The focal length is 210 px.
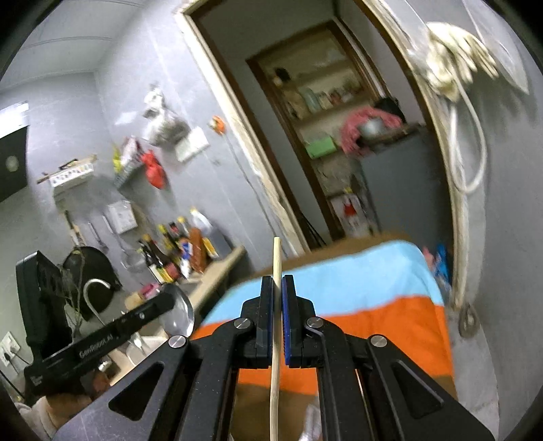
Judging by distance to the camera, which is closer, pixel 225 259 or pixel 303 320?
pixel 303 320

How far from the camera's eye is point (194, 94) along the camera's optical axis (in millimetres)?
682

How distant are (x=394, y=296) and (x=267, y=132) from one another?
6.240ft

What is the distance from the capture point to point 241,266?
990 mm

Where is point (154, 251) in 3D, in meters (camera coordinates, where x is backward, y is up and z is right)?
(-0.867, -0.108, -0.557)

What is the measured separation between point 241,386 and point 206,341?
30.9 cm

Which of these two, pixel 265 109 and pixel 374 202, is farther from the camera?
pixel 265 109

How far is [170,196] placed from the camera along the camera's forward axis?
37.27 inches

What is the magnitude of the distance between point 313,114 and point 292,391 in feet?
6.572

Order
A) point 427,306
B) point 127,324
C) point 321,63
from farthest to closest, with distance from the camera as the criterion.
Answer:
point 321,63 > point 427,306 > point 127,324

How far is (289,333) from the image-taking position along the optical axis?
0.240 feet

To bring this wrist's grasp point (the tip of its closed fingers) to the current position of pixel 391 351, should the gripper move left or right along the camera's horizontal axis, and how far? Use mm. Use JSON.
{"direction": "right", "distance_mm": 42}

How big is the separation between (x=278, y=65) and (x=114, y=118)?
1.578 m

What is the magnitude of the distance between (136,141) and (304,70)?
1.641 meters

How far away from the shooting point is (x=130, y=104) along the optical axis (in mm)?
779

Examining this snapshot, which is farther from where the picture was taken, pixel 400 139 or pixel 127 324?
pixel 400 139

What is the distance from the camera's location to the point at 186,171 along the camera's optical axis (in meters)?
0.851

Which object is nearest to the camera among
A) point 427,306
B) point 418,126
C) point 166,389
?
point 166,389

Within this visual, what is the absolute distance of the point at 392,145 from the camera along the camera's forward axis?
34.34 inches

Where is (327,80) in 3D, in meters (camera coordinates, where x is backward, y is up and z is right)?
(-1.566, 1.407, 0.516)

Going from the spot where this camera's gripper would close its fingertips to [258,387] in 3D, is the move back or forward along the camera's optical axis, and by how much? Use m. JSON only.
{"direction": "forward", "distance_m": 0.138}

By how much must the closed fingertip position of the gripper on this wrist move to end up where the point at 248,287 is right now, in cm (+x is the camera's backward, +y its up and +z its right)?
(-42.1, -12.3, -6.6)

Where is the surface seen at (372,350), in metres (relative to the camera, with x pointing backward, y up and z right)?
(-0.060, -0.044, 0.036)

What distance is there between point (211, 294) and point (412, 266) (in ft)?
2.038

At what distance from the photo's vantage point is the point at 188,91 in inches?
26.75

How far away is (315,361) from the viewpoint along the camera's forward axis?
0.065 meters

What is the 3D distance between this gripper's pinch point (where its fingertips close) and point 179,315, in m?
0.112
